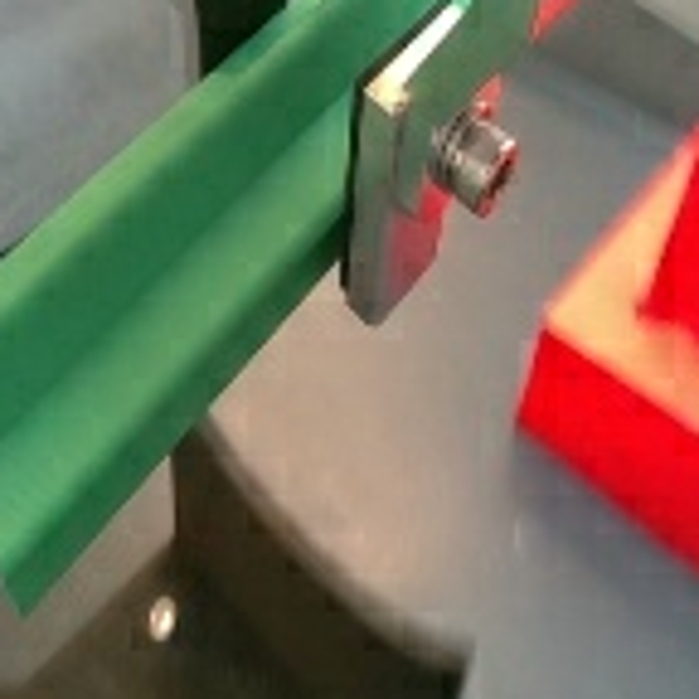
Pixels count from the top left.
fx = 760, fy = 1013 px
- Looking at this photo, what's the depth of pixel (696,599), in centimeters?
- ~32.4 cm
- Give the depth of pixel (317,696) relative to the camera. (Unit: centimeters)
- ~26.3 cm
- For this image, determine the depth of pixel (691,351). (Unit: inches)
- ~13.1 in
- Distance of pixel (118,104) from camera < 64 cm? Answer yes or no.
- Yes
